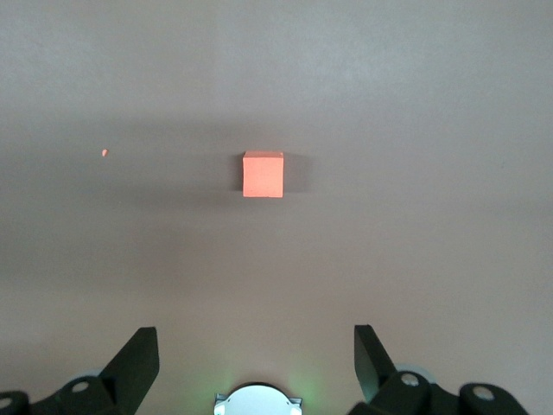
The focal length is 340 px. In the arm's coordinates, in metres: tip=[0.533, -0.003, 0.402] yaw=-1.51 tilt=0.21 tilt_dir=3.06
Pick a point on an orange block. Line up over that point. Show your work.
Orange block: at (263, 166)
Spot straight below the gripper: (275, 175)
Error right in the picture: about -0.016 m
Error up in the picture: about 0.012 m
Picture right, in the arm's axes = (cos(yaw), sin(yaw)) = (cos(-1.51), sin(-1.51)) = (0.061, -0.998)
Picture up, in the arm's axes = (-sin(yaw), cos(yaw)) = (0.998, 0.061)
Move = error right * picture right + error up * picture up = -0.016 * (0.061, -0.998) + 0.012 * (0.998, 0.061) = (0.011, 0.017) m
New position = tip + move = (0.533, -0.003) + (0.011, 0.017) = (0.544, 0.014) m
Distance to move = sqrt(0.011^2 + 0.017^2) = 0.02025 m
Lined up before moving (within 0.02 m)? 0.02025 >= 0.02, so no
